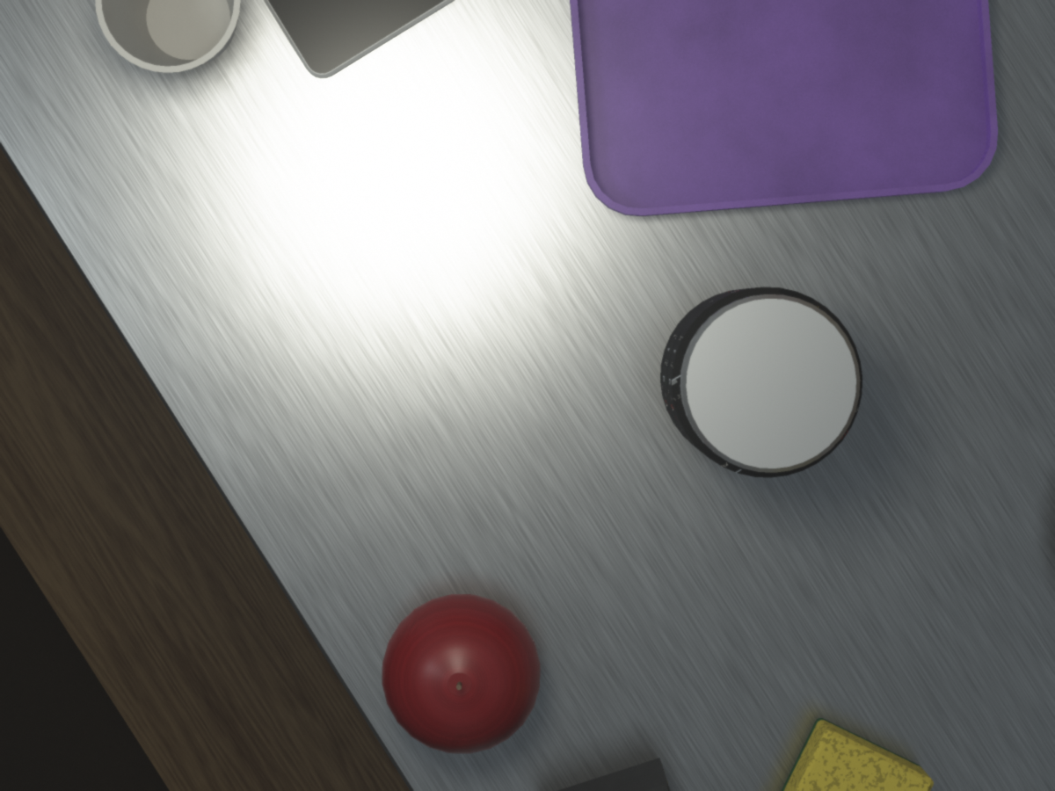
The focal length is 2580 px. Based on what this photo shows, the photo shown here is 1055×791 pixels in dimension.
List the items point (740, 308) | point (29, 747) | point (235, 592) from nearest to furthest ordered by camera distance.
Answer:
point (740, 308) < point (29, 747) < point (235, 592)

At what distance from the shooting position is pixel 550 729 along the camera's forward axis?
51.98 inches

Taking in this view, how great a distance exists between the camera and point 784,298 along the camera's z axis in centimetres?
118.5

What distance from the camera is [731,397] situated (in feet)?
3.892

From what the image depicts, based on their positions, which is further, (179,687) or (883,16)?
(179,687)

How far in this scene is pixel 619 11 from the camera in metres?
1.305

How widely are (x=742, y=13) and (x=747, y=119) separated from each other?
0.054m

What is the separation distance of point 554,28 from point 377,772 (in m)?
1.037

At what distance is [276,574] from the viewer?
1317mm

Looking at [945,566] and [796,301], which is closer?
[796,301]

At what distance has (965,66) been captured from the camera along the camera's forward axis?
4.285 ft

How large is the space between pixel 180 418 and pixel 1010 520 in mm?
426

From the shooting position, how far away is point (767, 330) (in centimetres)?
118.5

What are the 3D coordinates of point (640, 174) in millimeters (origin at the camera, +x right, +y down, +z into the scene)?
(57, -112, 1308)

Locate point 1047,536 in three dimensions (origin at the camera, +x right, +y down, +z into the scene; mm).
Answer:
(265, 72, 1317)

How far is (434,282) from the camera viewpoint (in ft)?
4.306

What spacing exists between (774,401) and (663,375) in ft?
0.347
